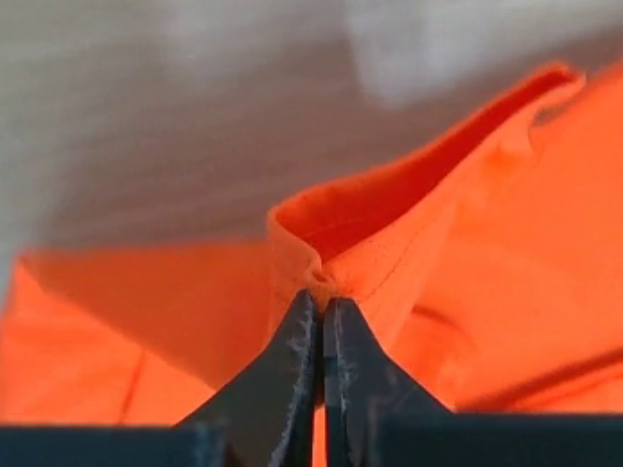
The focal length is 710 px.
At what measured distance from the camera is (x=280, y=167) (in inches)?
12.14

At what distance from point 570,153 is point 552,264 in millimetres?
57

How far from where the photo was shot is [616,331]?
37.7 centimetres

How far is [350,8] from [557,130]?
116 millimetres

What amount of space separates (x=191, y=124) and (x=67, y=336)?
0.323 feet

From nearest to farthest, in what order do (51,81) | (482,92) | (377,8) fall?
(51,81) < (377,8) < (482,92)

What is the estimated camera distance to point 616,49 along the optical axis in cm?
33.3

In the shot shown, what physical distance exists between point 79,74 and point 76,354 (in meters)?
0.111

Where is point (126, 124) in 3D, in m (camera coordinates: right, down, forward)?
(-0.075, -0.044, 0.288)

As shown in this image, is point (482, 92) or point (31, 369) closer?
point (31, 369)

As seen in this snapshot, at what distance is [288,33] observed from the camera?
294 mm

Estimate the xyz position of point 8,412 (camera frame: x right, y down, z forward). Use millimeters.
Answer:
(-122, 72, 290)

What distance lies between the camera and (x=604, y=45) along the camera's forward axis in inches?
13.02

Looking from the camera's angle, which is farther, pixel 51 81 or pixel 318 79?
pixel 318 79

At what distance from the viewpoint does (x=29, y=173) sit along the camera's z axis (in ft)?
0.931

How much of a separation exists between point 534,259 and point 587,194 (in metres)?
0.042

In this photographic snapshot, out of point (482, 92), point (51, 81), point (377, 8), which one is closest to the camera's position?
point (51, 81)

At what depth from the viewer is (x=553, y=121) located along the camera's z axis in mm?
327

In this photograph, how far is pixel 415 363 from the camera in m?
0.334

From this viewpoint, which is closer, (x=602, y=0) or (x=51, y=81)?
(x=51, y=81)

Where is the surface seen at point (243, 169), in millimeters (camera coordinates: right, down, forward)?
(-29, -28, 304)

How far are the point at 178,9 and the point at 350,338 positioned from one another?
20.7cm

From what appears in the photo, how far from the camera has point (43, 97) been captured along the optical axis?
0.911 ft
